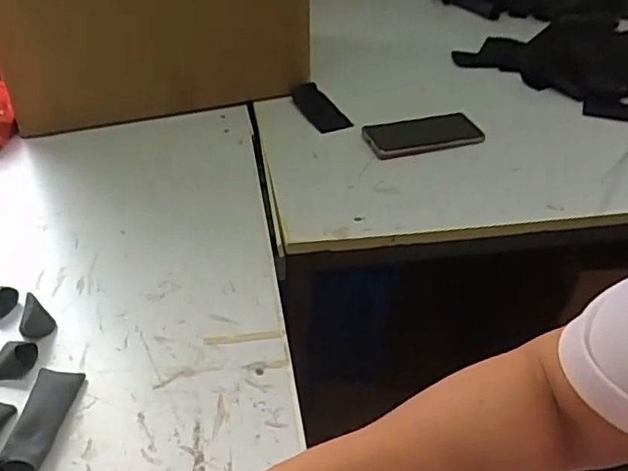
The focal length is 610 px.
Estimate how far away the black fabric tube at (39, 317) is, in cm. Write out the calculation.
Edges: (30, 292), (31, 340)
Real size ≈ 4.8 cm
Apparent size = √((31 − 30)² + (340 − 292)²) = 48 px
Distance from the camera = focal length × real size / apparent size = 610 × 4.8 / 48 = 61.0 cm
